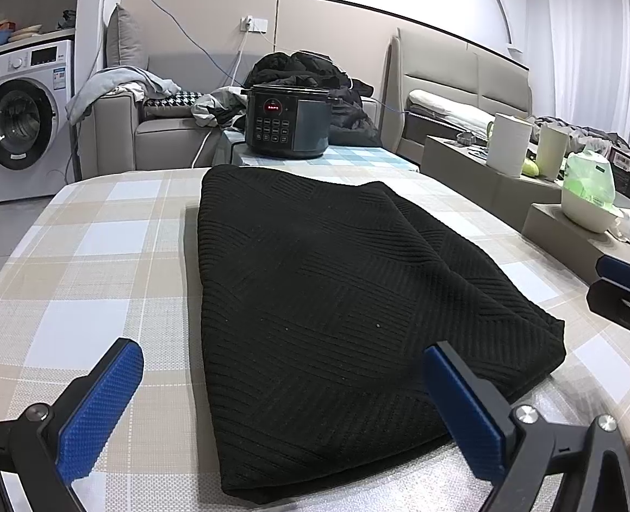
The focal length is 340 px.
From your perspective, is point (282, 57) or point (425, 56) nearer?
point (282, 57)

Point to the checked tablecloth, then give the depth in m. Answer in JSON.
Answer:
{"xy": [85, 251], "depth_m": 0.326}

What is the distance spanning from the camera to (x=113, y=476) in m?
0.137

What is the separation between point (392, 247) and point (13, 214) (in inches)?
80.62

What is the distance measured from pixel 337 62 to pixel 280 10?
67.3cm

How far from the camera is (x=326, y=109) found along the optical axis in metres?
1.081

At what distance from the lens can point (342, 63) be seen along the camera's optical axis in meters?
2.585

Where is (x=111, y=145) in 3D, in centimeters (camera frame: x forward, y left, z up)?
(138.3, 100.7, 55.1)

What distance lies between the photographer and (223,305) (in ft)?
0.849

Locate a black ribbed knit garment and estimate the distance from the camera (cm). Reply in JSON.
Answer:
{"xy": [323, 300], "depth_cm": 28.2}

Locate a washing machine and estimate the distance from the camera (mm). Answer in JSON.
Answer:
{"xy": [19, 121], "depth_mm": 1251}

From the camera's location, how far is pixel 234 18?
6.842 ft

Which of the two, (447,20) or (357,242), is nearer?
(357,242)

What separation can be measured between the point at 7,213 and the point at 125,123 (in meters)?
0.956

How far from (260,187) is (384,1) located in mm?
3028

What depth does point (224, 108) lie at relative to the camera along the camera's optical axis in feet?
5.012

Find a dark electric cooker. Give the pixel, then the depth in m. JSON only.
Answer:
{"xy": [286, 129], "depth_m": 1.019}

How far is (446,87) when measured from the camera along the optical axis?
2828mm

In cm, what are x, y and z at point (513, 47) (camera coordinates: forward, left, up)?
(291.6, -247.4, 244.1)

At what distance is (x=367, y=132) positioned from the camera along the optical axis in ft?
4.751

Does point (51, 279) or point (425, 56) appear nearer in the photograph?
point (51, 279)
